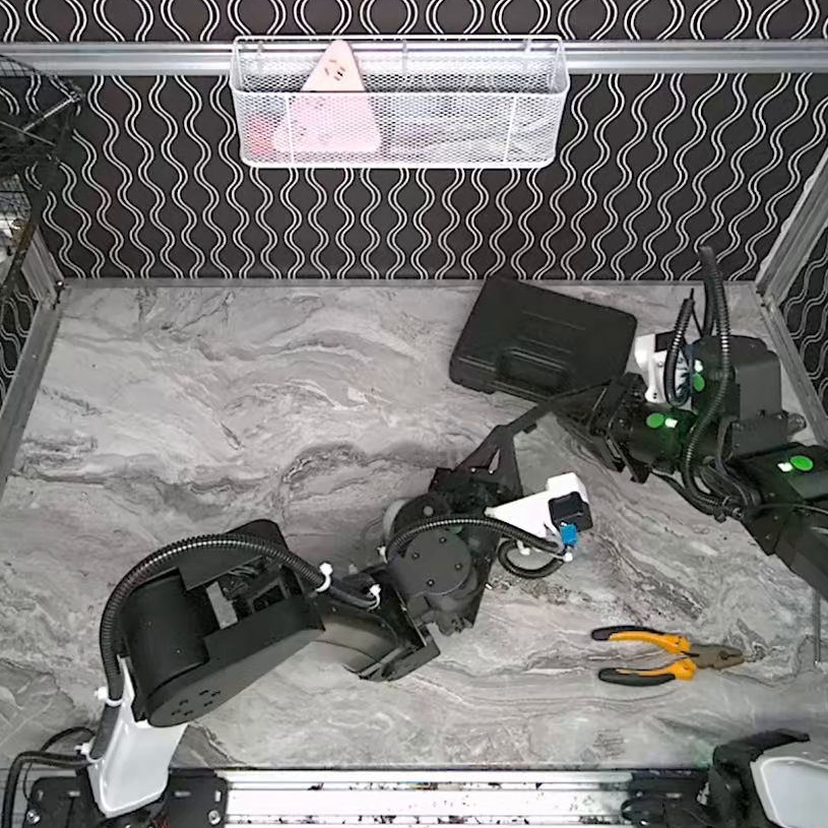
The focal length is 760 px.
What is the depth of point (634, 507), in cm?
98.4
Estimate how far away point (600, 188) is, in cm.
113.7
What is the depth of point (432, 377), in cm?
111.5
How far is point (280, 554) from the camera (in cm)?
53.6
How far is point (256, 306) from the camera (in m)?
1.203
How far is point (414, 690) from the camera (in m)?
0.843
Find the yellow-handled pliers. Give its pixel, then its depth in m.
(691, 654), 0.863 m
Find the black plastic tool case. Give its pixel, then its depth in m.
(518, 339), 1.090 m
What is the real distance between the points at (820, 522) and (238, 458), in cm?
70.2
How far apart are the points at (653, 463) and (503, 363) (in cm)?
38.9
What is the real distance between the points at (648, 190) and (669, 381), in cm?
58.0
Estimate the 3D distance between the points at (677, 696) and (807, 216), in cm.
72.5
